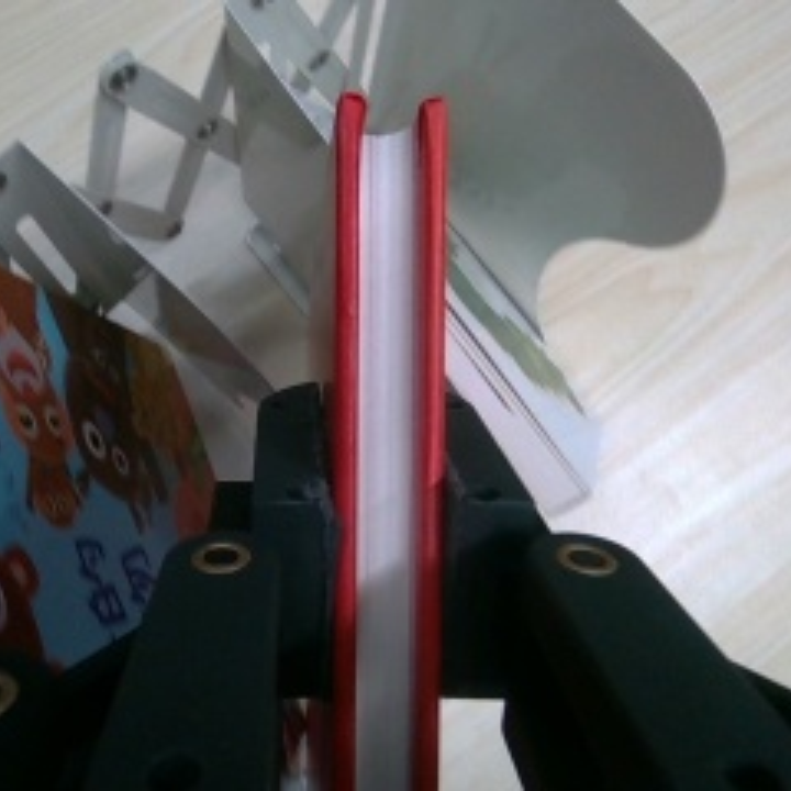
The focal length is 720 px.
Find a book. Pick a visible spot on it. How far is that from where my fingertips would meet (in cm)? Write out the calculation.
Where the fingertips would meet: at (357, 443), depth ≈ 11.4 cm
Book: at (387, 403), depth ≈ 8.8 cm
Forward = object depth − fingertip depth = 8.8 − 11.4 = -2.6 cm
Right of the fingertips ≈ 0.2 cm
Down from the fingertips ≈ -0.6 cm
Distance = √(forward² + right² + down²) = √((-2.6)² + 0.2² + (-0.6)²) = 2.7 cm
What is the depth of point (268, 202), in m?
0.311
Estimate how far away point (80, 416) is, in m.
0.215
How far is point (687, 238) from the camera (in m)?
0.227
